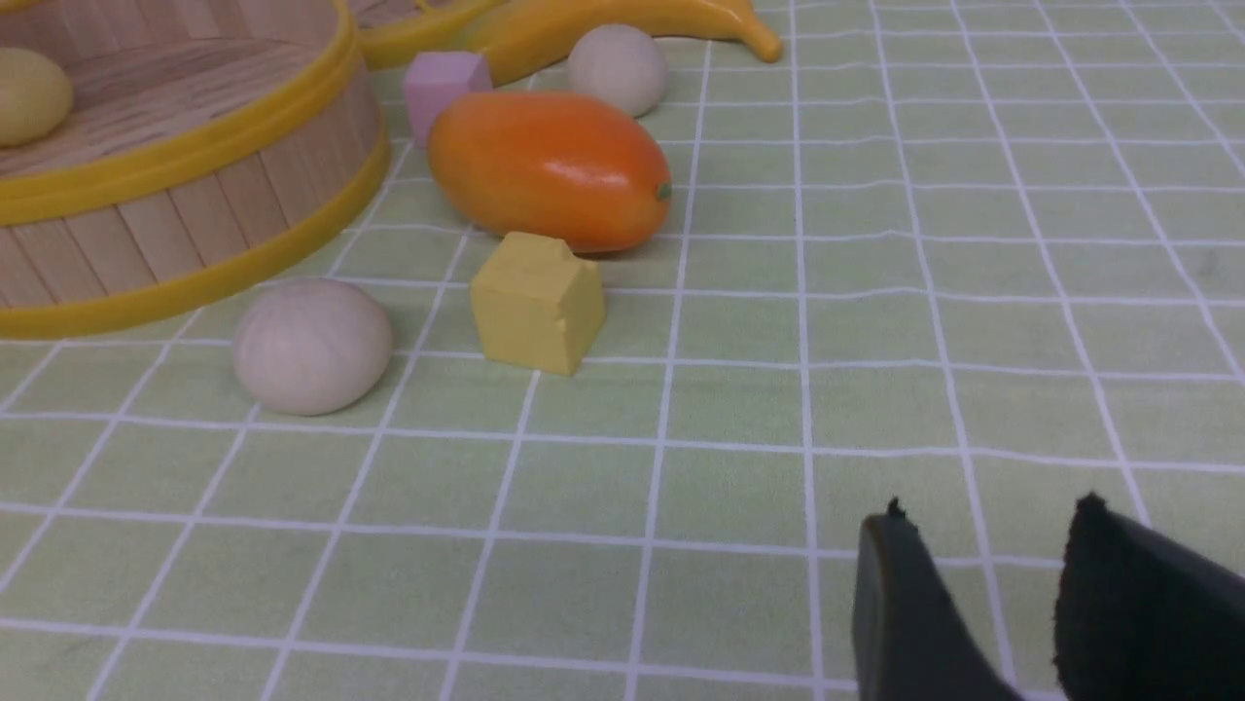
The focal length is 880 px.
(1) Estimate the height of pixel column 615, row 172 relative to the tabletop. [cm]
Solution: About 4.3 cm.
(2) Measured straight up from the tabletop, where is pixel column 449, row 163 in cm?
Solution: About 3.7 cm.
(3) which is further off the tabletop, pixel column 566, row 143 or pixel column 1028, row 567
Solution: Pixel column 566, row 143.
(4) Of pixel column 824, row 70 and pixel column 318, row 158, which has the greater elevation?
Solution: Pixel column 318, row 158.
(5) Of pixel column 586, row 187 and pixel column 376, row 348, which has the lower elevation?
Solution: Pixel column 376, row 348.
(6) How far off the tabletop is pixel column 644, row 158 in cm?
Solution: About 4.3 cm.
